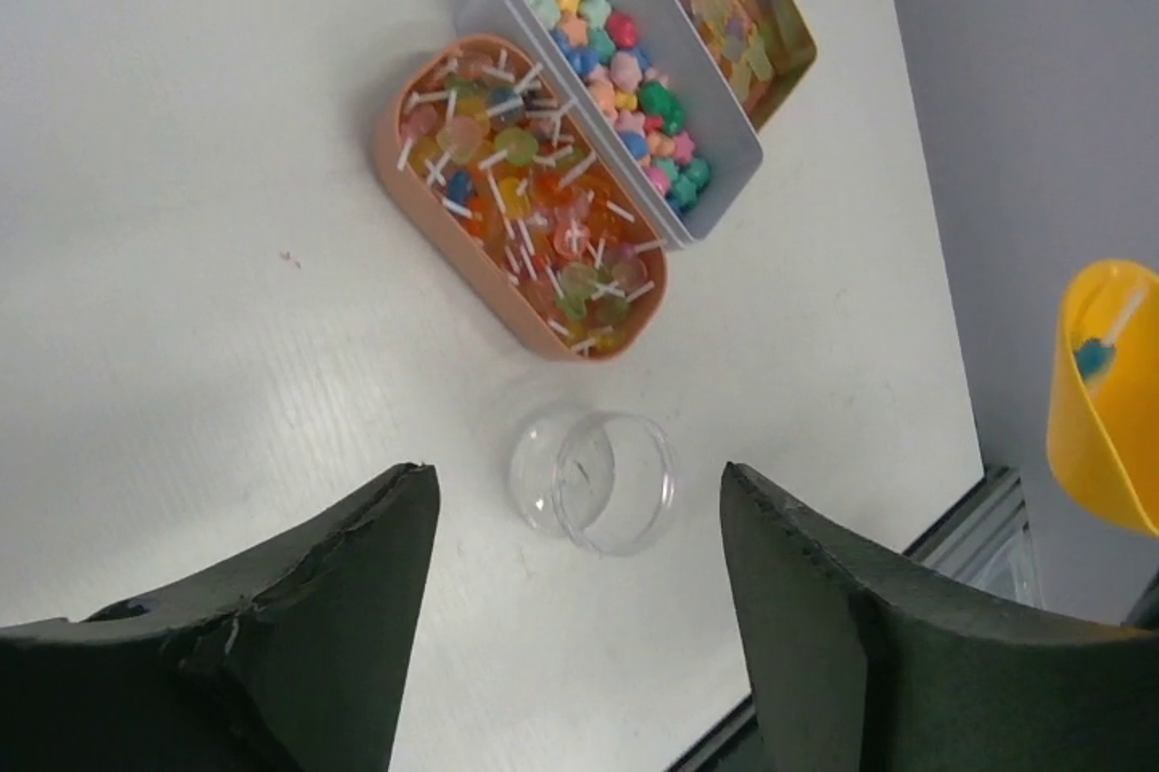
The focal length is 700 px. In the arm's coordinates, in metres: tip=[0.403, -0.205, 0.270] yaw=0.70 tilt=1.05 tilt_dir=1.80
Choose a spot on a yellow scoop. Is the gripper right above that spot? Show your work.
Yellow scoop: pixel (1143, 446)
Going straight down, the gripper lands at: (273, 433)
Offset right in the image: about 0.222 m
Offset up in the image: about 0.000 m
Image right, in the arm's axes = (cos(yaw), sin(yaw)) = (cos(0.70), sin(0.70)) = (0.765, 0.644)
Image up, in the arm's axes = (-sin(yaw), cos(yaw)) = (-0.644, 0.765)
Move = offset right * image right + offset up * image up = 0.222 * (0.765, 0.644) + 0.000 * (-0.644, 0.765) = (0.170, 0.143) m
New position = tip + move = (0.403, -0.205) + (0.170, 0.143) = (0.573, -0.062) m
Distance to move = sqrt(0.170^2 + 0.143^2) = 0.222 m
Lined up (within 0.02 m)? 0.222 >= 0.02, so no
